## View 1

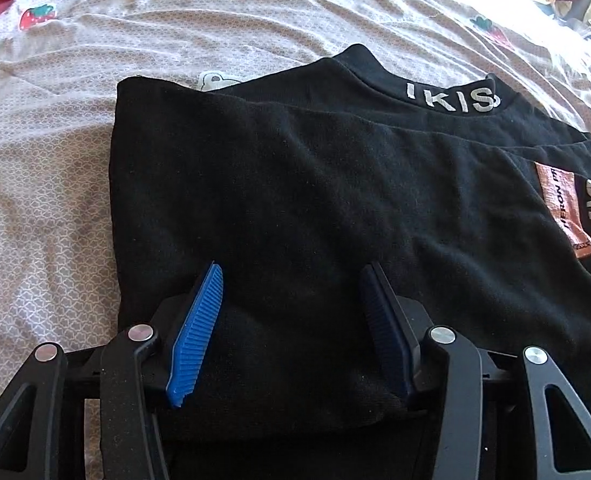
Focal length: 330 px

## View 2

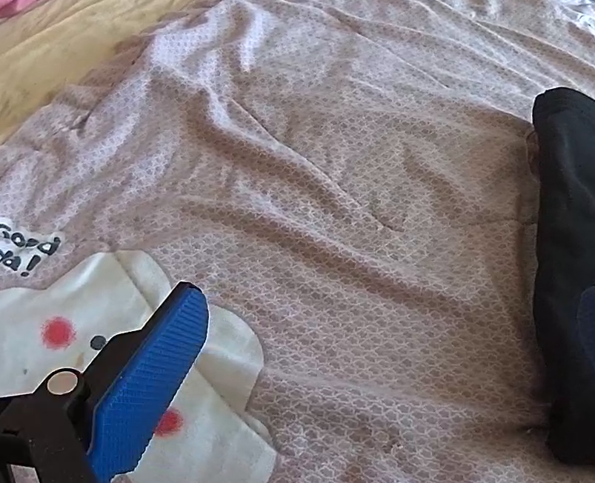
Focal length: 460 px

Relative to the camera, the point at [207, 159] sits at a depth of 24.0 cm.
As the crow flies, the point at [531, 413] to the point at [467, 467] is 4.1 cm.
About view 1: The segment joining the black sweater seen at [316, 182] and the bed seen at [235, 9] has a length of 21.8 cm.
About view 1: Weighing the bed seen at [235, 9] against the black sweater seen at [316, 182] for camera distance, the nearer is the black sweater.
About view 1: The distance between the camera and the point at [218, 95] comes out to 13.9 cm.
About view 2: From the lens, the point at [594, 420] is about 13.2 cm away.
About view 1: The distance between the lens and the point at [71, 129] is 15.4 cm.
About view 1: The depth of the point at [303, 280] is 11.5 cm.
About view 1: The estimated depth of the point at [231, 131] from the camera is 13.2 cm.
